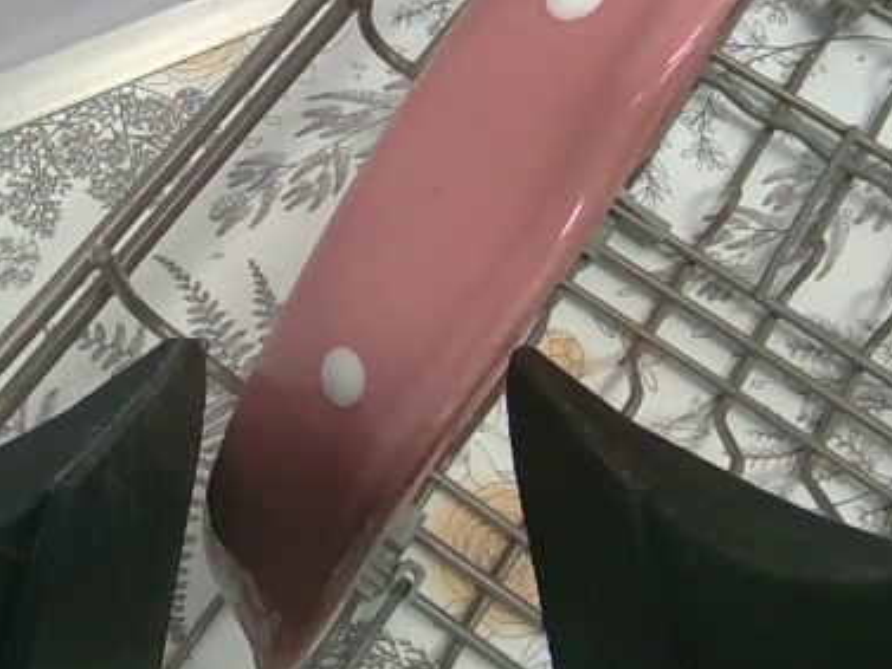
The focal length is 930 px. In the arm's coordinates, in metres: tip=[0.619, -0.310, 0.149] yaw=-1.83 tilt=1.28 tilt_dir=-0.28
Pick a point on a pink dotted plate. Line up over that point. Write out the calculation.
Pink dotted plate: at (566, 128)
Spot straight below the gripper: (349, 364)
Error right in the image ≈ 0.016 m
Error up in the image ≈ 0.004 m
Image right, in the arm's axes = (cos(yaw), sin(yaw)) = (cos(-1.83), sin(-1.83)) = (-0.256, -0.967)
Image up, in the arm's axes = (-sin(yaw), cos(yaw)) = (0.967, -0.256)
Move = error right × image right + error up × image up = 0.016 × (-0.256, -0.967) + 0.004 × (0.967, -0.256) = (0.000, -0.016) m
New position = tip + move = (0.619, -0.310) + (0.000, -0.016) = (0.619, -0.326) m
Length of the move = √(0.000² + (-0.016)²) = 0.016 m
Lined up before the move (within 0.02 m)? 0.016 < 0.02, so yes
